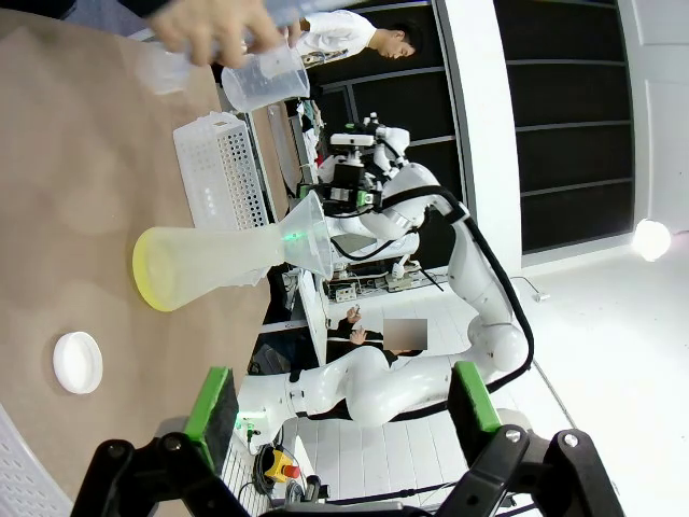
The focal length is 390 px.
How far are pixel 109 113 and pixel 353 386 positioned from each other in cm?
71.5

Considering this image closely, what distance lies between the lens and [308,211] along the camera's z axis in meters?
0.399

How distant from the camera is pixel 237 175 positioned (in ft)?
2.436

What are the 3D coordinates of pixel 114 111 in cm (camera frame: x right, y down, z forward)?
(-27.2, -18.4, 38.6)

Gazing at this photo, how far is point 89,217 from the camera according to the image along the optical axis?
329mm

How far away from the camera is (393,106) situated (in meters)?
3.991

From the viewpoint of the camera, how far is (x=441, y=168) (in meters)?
4.356

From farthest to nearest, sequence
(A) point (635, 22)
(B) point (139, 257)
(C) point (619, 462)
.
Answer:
(A) point (635, 22) > (C) point (619, 462) > (B) point (139, 257)

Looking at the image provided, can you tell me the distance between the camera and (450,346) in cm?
388.1

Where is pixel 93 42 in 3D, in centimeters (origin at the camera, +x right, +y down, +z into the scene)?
(-29.1, -26.0, 33.5)

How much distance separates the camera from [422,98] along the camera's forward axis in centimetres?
394.9

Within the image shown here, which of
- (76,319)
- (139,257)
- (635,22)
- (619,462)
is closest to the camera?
(76,319)

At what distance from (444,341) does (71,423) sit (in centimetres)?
399.9

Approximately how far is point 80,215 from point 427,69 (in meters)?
4.205

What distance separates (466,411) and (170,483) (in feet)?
0.313

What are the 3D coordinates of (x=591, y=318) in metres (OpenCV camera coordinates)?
(2.730, 0.579, 3.631)

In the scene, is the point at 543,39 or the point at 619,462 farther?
the point at 543,39

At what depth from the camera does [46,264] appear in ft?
0.848

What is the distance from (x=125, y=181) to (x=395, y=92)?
13.211ft

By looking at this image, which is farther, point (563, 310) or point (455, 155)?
point (455, 155)

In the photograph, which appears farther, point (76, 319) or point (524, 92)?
point (524, 92)

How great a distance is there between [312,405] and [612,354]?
11.632 ft

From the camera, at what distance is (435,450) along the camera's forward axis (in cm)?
280.5
